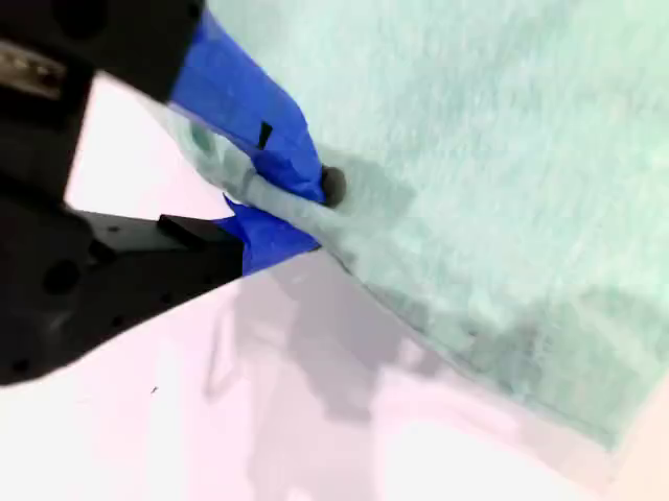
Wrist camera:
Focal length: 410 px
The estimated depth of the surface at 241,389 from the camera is 16.6 centimeters.
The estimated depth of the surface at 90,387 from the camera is 22.4 centimeters.
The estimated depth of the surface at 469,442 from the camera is 11.1 centimeters.
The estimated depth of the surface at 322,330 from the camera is 14.5 centimeters.
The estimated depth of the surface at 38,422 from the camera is 24.4 centimeters.
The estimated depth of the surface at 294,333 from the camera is 15.3 centimeters.
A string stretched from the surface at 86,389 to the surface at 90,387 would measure 0.4 centimeters.
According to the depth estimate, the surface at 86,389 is 22.5 centimeters from the camera.
